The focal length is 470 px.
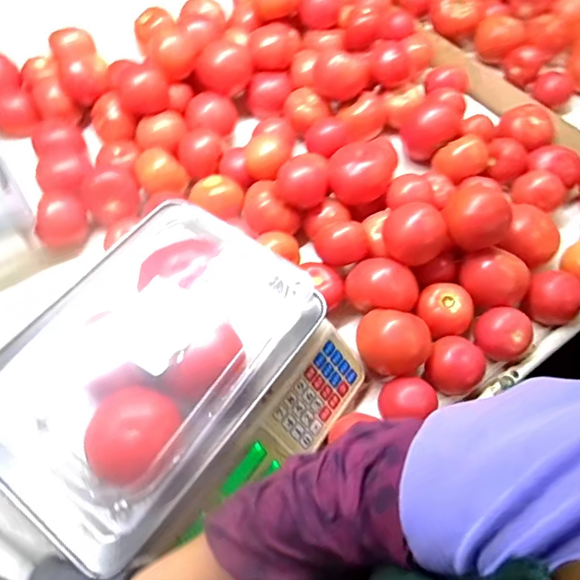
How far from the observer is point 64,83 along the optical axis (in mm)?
713

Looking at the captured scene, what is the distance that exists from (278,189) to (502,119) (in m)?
0.412

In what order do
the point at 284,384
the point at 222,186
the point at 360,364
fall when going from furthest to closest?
the point at 222,186 → the point at 360,364 → the point at 284,384

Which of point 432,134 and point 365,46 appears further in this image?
point 365,46

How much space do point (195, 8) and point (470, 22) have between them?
1.588 ft

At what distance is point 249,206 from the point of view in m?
0.636

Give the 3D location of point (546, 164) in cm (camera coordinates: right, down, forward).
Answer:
(38.2, -18.7, 69.5)

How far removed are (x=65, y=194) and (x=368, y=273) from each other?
426 millimetres

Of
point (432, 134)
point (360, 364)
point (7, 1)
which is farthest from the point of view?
point (7, 1)

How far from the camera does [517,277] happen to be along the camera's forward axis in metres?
0.590

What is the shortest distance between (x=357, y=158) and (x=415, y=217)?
0.438ft

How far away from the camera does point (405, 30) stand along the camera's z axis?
2.804ft

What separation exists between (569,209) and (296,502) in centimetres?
63.9

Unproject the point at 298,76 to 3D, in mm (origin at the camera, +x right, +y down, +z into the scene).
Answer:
(14, -356, 778)

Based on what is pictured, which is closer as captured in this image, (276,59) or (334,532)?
(334,532)

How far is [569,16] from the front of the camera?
2.944ft

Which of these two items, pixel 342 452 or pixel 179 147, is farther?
pixel 179 147

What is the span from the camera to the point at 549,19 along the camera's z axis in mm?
858

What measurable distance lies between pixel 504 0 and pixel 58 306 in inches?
38.14

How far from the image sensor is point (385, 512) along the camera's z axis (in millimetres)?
253

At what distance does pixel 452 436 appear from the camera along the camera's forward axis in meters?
0.236

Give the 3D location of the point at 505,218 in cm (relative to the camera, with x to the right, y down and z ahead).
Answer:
(25.4, -8.5, 55.1)

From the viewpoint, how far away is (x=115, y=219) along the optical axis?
648 mm
